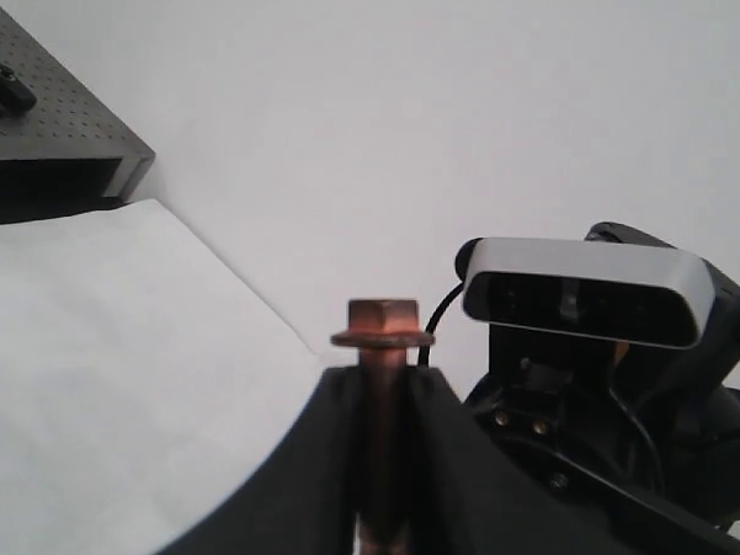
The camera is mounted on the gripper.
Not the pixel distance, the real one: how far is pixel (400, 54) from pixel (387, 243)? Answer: 0.227 m
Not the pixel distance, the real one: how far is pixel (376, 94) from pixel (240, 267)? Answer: 0.304 m
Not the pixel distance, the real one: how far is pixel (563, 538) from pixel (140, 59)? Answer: 0.900 m
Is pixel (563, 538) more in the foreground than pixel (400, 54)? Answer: yep
